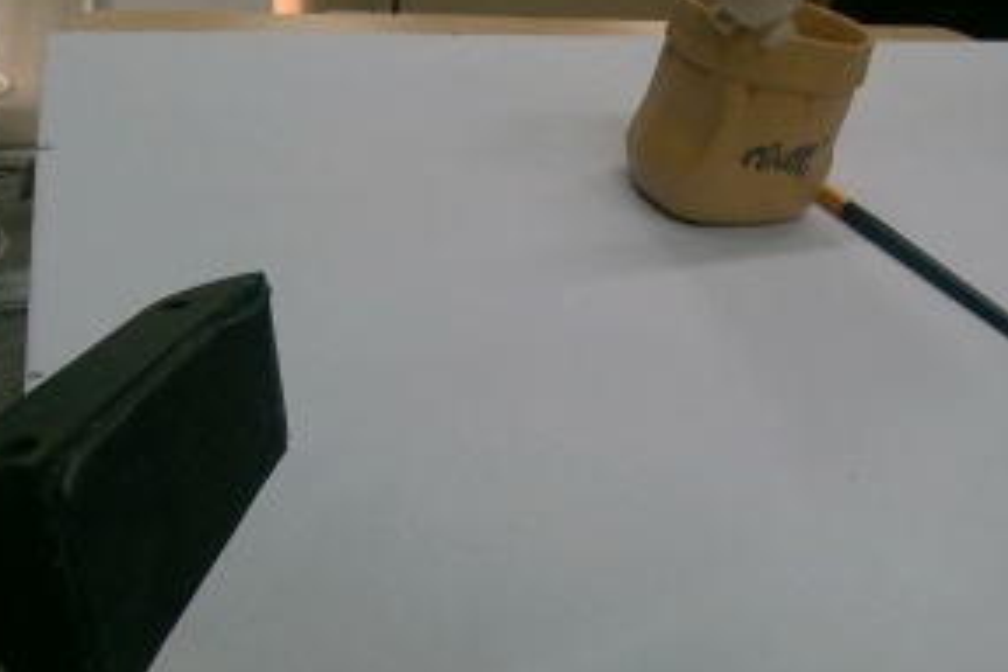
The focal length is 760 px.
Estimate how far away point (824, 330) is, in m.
0.253
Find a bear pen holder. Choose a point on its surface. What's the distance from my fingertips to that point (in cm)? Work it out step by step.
Where the fingertips would meet: at (645, 329), depth ≈ 11.2 cm
Bear pen holder: at (747, 113), depth ≈ 27.3 cm
Forward = object depth − fingertip depth = 27.3 − 11.2 = 16.1 cm
Right of the fingertips ≈ 5.2 cm
Down from the fingertips ≈ -6.8 cm
Distance = √(forward² + right² + down²) = √(16.1² + 5.2² + (-6.8)²) = 18.2 cm
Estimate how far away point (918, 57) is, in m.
0.589
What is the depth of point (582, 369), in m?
0.217
